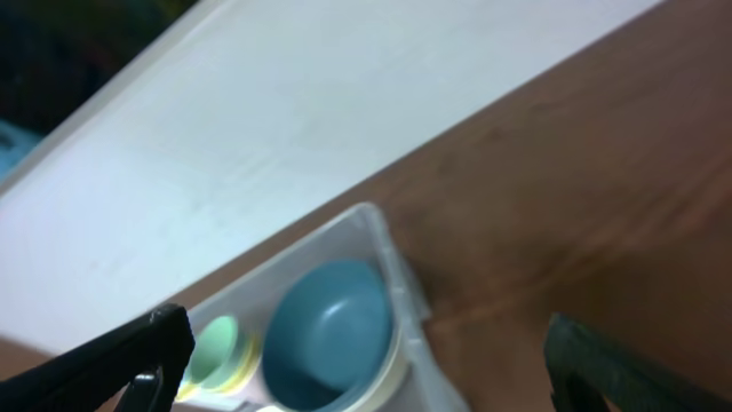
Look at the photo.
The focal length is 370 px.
**please estimate depth for the blue bowl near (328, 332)
1) 200.2 cm 2) 95.6 cm 3) 45.6 cm 4) 419.3 cm**
3

**Tell me which way, left or right, the TCP should go for the blue bowl.
1) left 2) right**
1

